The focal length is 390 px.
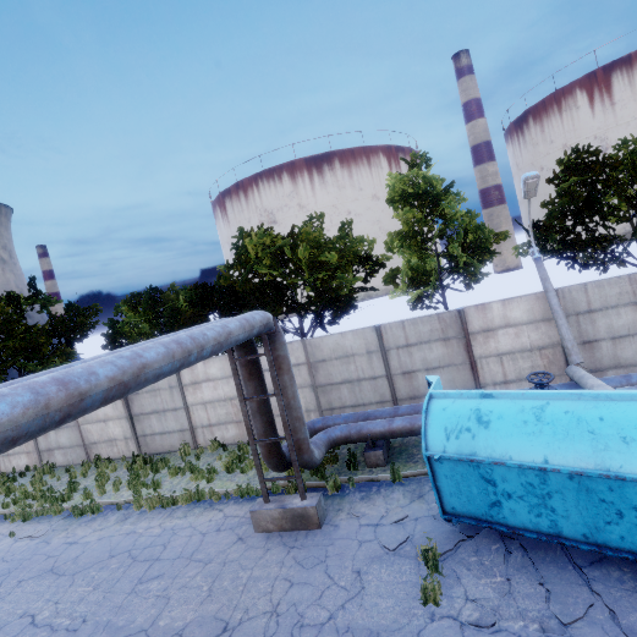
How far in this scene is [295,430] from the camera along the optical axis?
33.4 ft

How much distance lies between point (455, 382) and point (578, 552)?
6962 mm

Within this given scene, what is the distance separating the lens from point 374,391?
14.5 metres

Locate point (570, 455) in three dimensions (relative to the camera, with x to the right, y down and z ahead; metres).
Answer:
(3.93, 2.11, 6.20)

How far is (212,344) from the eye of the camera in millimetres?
6979

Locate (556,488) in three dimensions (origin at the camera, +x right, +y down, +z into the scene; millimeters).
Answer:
(3819, 2696, 6395)

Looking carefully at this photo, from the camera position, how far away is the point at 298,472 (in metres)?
9.77

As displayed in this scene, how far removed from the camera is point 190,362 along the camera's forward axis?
252 inches

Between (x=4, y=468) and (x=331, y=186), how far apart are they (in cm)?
6849

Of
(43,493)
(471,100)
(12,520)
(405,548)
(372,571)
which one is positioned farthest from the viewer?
(471,100)

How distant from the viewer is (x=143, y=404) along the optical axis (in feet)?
57.2

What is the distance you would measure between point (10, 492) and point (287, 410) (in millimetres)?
15047

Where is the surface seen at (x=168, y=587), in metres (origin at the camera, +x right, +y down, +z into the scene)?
(-3.27, 5.82, 8.92)

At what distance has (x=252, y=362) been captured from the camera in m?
10.3

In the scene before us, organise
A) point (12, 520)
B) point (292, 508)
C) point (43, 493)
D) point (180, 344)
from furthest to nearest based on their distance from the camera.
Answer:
point (43, 493) > point (12, 520) > point (292, 508) > point (180, 344)

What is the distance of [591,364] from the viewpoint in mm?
12576

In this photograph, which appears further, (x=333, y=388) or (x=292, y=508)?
(x=333, y=388)

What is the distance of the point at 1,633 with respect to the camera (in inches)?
346

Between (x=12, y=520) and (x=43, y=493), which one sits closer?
(x=12, y=520)

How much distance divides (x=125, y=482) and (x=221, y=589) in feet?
29.0

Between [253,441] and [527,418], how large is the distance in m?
6.24

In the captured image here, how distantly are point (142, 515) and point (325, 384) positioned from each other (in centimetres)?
716
